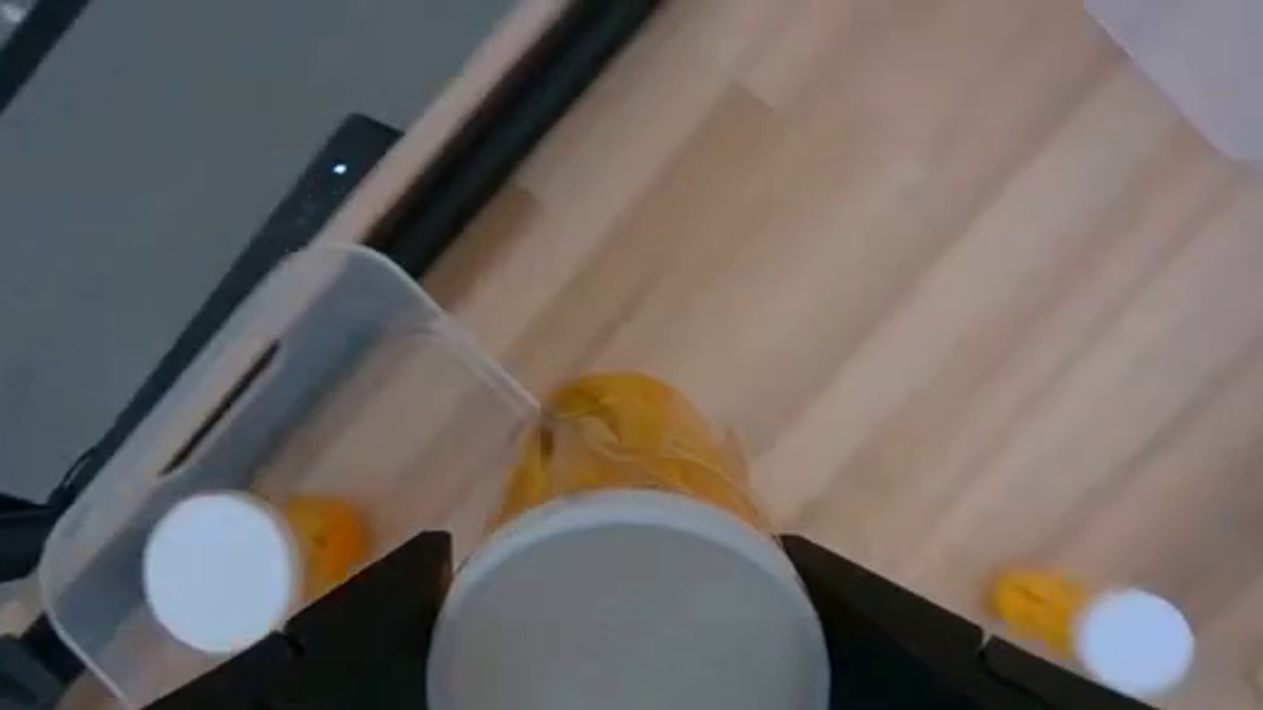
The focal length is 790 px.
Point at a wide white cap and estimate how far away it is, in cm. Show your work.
Location: (629, 677)
Opposite edges: (430, 668), (827, 668)
Size in pixels = 827 - 430 = 397 px
Physical size ≈ 4.2 cm
Depth = focal length × physical size / size in pixels = 790 × 4.2 / 397 = 8.4 cm
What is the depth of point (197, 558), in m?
0.209
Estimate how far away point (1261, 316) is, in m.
0.249
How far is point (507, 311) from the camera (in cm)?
27.7
